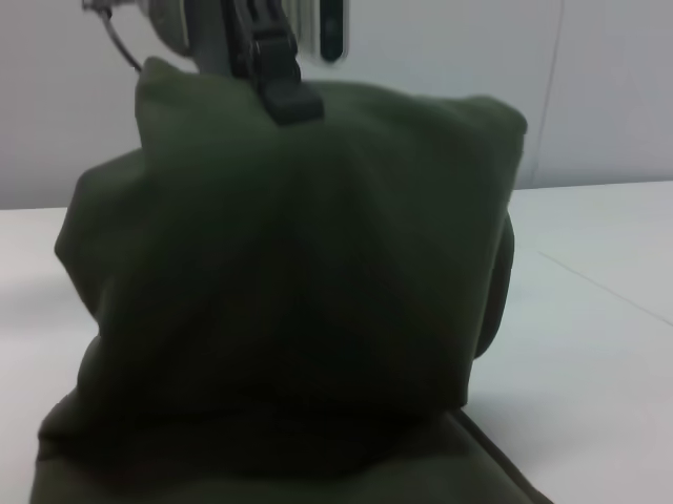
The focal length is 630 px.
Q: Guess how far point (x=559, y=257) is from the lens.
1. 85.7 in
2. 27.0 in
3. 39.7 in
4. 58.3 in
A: 2
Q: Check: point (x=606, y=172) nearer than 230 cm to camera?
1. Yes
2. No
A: 1
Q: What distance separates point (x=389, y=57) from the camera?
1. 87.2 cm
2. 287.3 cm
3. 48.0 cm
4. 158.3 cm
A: 1
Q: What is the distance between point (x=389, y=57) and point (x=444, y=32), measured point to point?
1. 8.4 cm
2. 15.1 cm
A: 1
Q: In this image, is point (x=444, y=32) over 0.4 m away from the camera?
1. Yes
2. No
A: 1
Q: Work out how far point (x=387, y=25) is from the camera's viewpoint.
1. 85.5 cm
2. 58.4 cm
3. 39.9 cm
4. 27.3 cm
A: 1
